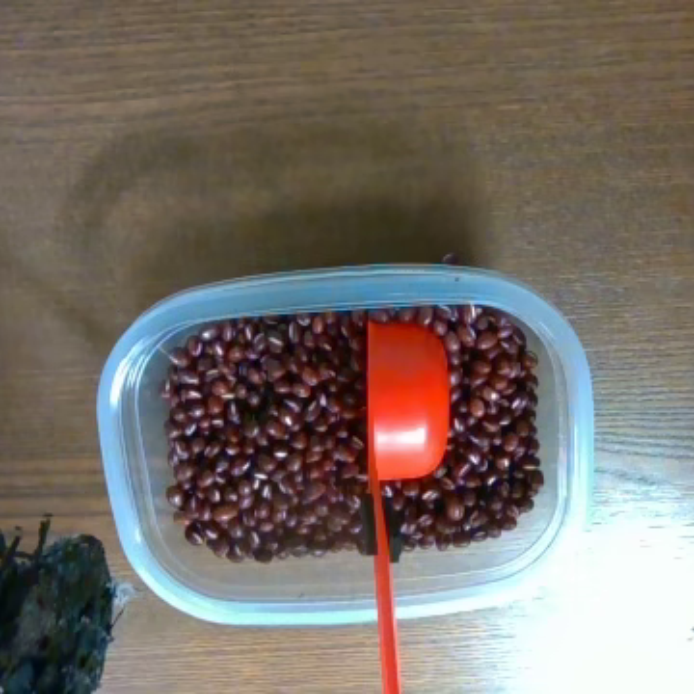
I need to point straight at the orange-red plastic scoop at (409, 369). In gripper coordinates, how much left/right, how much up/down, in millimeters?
Left 4mm; down 22mm.
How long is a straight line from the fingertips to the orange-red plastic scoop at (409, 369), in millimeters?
117mm.
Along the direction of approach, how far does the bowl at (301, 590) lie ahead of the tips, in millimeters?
96mm.
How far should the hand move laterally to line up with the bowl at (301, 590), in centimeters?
Left 4cm.
